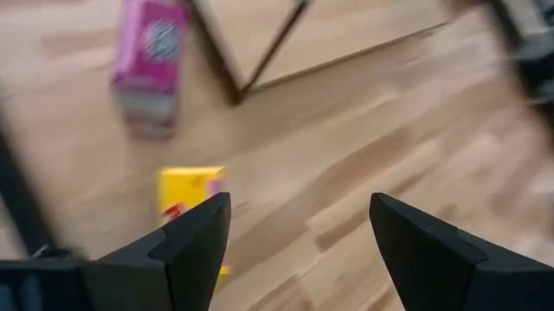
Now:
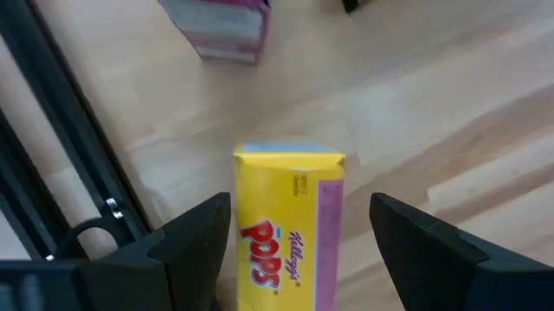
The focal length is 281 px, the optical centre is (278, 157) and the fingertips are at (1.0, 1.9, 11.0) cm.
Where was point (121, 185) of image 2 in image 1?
[49, 239]
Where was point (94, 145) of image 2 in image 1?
[29, 205]
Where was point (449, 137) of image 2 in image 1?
[315, 181]
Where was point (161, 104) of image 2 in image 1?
[93, 171]
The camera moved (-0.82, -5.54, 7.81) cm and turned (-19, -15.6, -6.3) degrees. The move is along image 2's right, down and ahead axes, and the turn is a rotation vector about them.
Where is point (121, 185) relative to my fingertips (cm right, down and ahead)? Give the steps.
Same point in image 1: (49, 239)
Lens distortion: small
Corrected for the turn = (49, 239) rotated by (19, 15.6, 6.3) degrees = (158, 121)
Disparity in y = 121 - 185 = -64 px
Pixels from centre = 121 - 157 = -36 px
Depth = (focal length * move down - pixels from centre * move ahead) / disparity = (281 * (-5.54) - (-36) * 7.81) / (-64) = (-1556.74 - (-281.16)) / (-64) = -1275.58 / (-64) = 19.9 cm
Right of the camera = (x - centre x) * depth / focal length = (121 - 278) * 19.9 / 281 = -11.1 cm
Down from the camera = (y - centre y) * depth / focal length = (185 - 157) * 19.9 / 281 = 2.0 cm
From the fingertips = (right, down, depth) - fingertips = (-11.1, 2.0, 19.9) - (1.0, 1.9, 11.0) = (-12.1, 0.1, 8.9) cm
Between the fingers? no
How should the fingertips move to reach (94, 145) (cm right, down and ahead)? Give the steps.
Same point in image 1: (29, 205)
Lens distortion: small
Corrected for the turn = (29, 205) rotated by (19, 15.6, 6.3) degrees = (141, 91)
Disparity in y = 91 - 145 = -54 px
Pixels from centre = 91 - 157 = -66 px
Depth = (focal length * move down - pixels from centre * move ahead) / disparity = (281 * (-5.54) - (-66) * 7.81) / (-54) = (-1556.74 - (-515.46)) / (-54) = -1041.28 / (-54) = 19.3 cm
Right of the camera: about -12.8 cm
Down from the camera: about -0.8 cm
From the fingertips = (right, down, depth) - fingertips = (-12.8, -0.8, 19.3) - (1.0, 1.9, 11.0) = (-13.8, -2.7, 8.3) cm
Between the fingers? no
